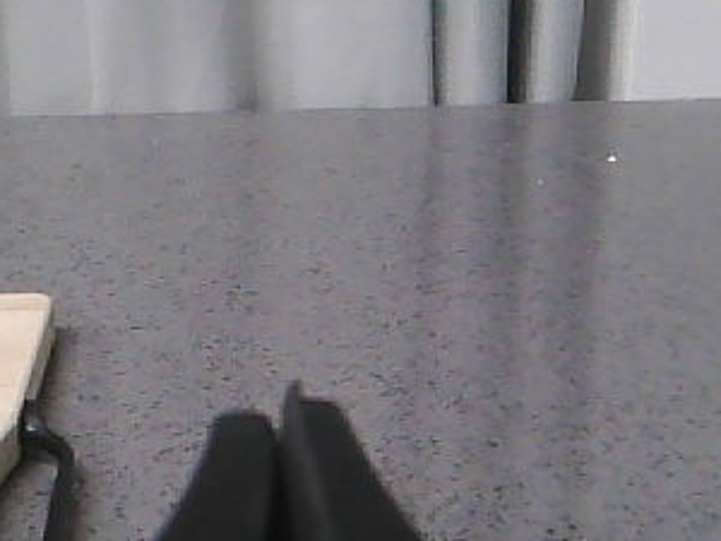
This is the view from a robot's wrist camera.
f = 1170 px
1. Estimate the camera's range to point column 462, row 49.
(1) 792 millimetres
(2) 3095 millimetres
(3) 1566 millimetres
(1)
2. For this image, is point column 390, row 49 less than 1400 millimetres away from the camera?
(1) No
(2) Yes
(2)
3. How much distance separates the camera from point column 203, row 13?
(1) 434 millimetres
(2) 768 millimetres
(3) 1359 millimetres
(2)
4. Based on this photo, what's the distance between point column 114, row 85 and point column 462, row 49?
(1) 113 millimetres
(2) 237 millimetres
(2)
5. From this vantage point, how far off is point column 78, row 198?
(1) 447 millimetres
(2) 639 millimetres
(2)
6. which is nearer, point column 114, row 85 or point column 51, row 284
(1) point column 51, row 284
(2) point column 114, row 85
(1)
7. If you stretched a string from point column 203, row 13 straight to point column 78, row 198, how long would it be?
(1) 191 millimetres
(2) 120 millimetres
(1)
